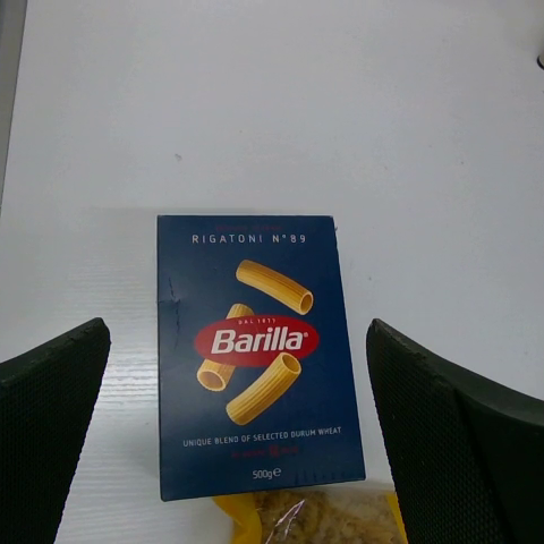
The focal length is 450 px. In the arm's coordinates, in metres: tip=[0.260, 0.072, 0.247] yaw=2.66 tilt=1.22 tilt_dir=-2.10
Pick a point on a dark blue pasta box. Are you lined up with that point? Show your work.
Dark blue pasta box: at (258, 414)
Where the gripper would land if it went straight down: (208, 378)
Gap right in the picture ≈ 0.034 m
Gap up in the picture ≈ -0.023 m
Picture right, in the arm's axes = (cos(yaw), sin(yaw)) = (cos(2.66), sin(2.66)) = (-0.886, 0.463)
Picture up, in the arm's axes = (-sin(yaw), cos(yaw)) = (-0.463, -0.886)
Move = gap right · picture right + gap up · picture up = 0.034 · (-0.886, 0.463) + (-0.023) · (-0.463, -0.886) = (-0.019, 0.036) m
New position = tip + move = (0.260, 0.072) + (-0.019, 0.036) = (0.241, 0.108) m
Distance to move = √((-0.019)² + 0.036²) = 0.041 m
Lined up (within 0.02 m)? 0.041 ≥ 0.02, so no
